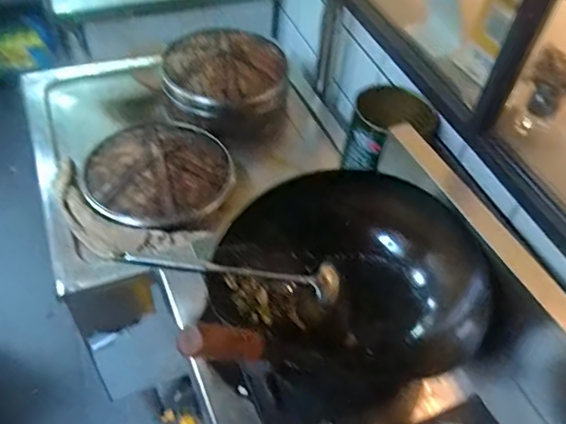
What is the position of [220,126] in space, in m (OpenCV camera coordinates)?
(-0.129, -0.176, 1.066)

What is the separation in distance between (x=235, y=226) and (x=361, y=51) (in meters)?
0.63

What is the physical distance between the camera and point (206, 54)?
1.13m

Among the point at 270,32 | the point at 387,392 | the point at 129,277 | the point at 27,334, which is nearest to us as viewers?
the point at 387,392

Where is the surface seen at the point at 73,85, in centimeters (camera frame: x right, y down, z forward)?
(-46.4, -28.0, 114.0)

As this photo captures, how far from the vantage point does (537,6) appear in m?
0.70

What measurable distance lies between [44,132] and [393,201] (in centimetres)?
75.2

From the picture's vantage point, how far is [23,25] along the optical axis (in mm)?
1896

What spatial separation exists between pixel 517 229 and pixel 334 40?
60.3 centimetres

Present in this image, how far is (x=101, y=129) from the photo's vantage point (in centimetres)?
115.0

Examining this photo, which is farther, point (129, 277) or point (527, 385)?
point (129, 277)

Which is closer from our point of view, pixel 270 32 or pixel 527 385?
pixel 527 385

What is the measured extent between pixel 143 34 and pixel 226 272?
907mm

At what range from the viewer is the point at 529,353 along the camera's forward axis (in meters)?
0.77

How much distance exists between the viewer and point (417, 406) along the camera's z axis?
0.69 m

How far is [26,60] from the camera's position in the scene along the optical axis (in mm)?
2054

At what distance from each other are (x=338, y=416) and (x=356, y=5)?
0.83 metres

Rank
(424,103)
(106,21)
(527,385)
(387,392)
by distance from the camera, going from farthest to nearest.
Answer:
(106,21) → (424,103) → (527,385) → (387,392)

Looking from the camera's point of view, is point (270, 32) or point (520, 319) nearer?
point (520, 319)

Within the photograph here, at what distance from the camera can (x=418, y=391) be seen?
2.302 ft

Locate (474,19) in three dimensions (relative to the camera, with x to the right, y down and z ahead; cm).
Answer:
(35.1, -35.3, 94.6)

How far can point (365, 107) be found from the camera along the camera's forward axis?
3.065ft

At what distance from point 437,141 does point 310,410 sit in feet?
1.70
